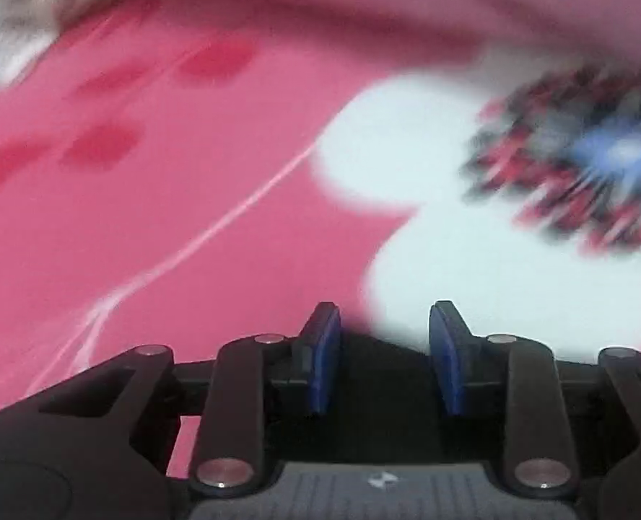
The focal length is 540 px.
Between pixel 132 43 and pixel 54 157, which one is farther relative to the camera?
pixel 132 43

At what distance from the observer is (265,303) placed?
182 mm

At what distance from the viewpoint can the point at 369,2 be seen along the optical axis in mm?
275

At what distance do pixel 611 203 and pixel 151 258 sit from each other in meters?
0.18

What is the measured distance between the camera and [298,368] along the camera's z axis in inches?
3.81

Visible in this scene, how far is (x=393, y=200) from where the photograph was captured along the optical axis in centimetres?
20.3

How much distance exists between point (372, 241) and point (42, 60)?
12.24 inches

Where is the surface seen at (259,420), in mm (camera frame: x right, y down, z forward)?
(-9, 23, 73)

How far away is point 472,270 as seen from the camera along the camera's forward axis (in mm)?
175

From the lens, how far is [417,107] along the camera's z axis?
23.4cm

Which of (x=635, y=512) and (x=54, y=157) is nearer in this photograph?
(x=635, y=512)

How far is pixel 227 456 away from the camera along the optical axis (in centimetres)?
6.6

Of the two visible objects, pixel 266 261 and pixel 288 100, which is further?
pixel 288 100

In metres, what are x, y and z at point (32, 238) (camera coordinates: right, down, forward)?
(-0.133, -0.006, 0.222)

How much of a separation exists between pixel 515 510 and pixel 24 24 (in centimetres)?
47.9

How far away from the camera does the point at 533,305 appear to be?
0.16 meters

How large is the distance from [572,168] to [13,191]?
266 mm

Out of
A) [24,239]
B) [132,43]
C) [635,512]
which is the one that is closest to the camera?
[635,512]

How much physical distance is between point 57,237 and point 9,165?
0.08 m

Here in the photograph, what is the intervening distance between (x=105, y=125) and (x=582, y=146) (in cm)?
23.7

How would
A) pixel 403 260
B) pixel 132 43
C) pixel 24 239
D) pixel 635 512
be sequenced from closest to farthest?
pixel 635 512 < pixel 403 260 < pixel 24 239 < pixel 132 43

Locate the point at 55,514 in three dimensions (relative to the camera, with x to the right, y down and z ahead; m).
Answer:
(-0.030, 0.029, 0.050)

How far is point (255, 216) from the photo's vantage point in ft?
0.69
